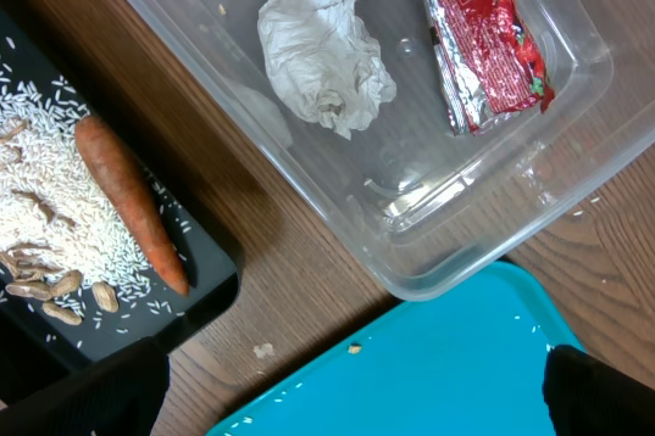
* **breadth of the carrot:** 2.1 cm.
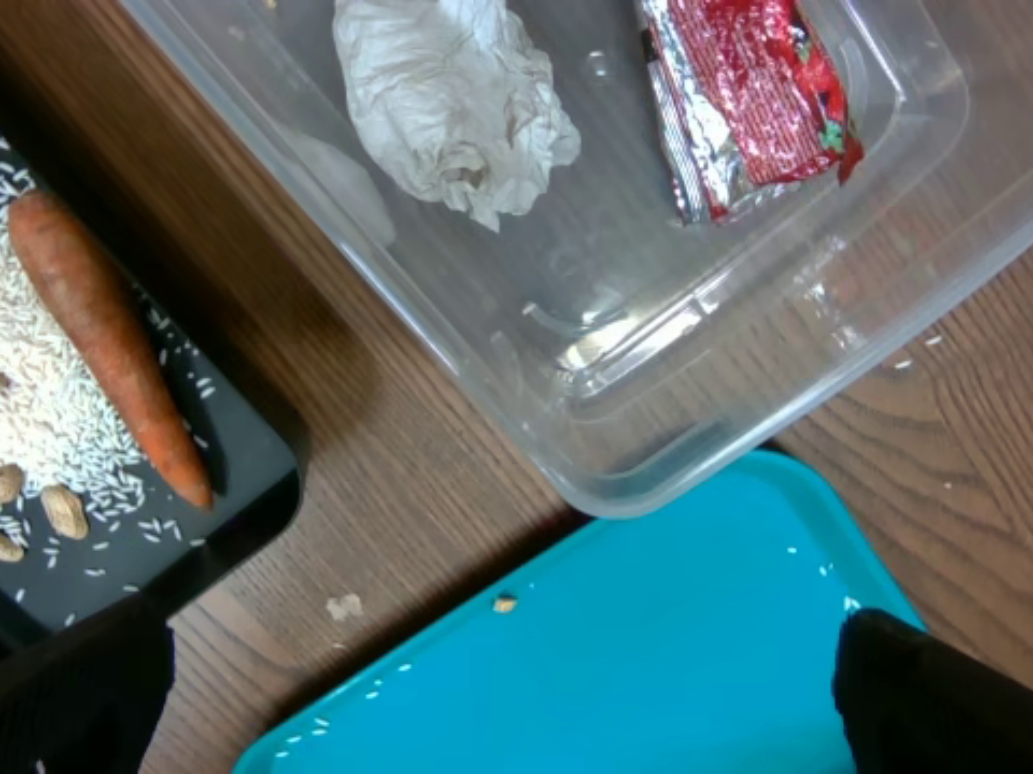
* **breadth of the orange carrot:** 2.2 cm.
